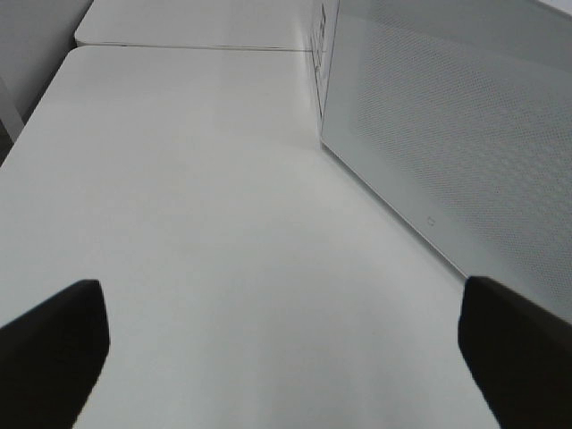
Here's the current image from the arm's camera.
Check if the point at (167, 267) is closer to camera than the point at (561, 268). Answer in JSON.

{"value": false}

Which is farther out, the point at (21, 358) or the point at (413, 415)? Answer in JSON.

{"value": "point at (413, 415)"}

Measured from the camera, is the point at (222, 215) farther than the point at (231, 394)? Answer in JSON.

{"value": true}

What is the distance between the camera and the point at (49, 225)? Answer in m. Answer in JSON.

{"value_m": 0.441}

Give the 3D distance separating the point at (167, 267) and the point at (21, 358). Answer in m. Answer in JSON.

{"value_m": 0.332}

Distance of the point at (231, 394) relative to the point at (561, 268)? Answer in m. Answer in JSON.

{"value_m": 0.253}

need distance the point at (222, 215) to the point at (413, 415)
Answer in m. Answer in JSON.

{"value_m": 0.246}

